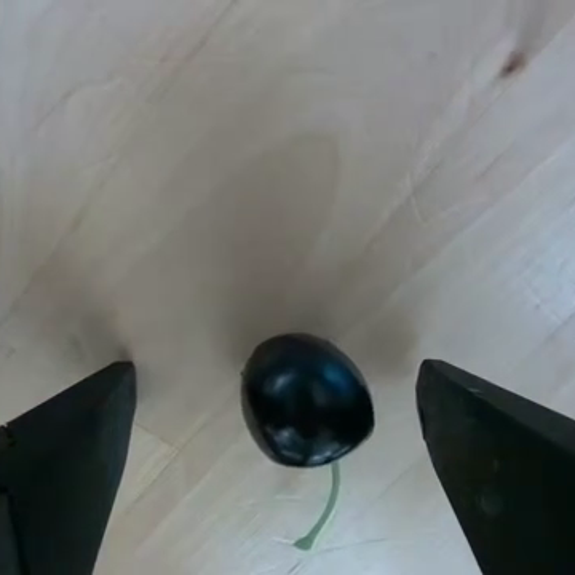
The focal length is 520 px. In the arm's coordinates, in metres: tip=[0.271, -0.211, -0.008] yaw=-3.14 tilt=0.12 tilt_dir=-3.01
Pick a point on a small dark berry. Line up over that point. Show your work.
Small dark berry: at (305, 401)
Where the gripper would land: (261, 382)
Error right in the image ≈ 0.006 m
Error up in the image ≈ 0.003 m
Image right, in the arm's axes = (cos(yaw), sin(yaw)) = (cos(-3.14), sin(-3.14)) = (-1.000, -0.002)
Image up, in the arm's axes = (-sin(yaw), cos(yaw)) = (0.002, -1.000)
Move = error right × image right + error up × image up = 0.006 × (-1.000, -0.002) + 0.003 × (0.002, -1.000) = (-0.006, -0.003) m
New position = tip + move = (0.271, -0.211) + (-0.006, -0.003) = (0.265, -0.214) m
Length of the move = √((-0.006)² + (-0.003)²) = 0.007 m
Lined up already (within 0.02 m)? 0.007 < 0.02, so yes
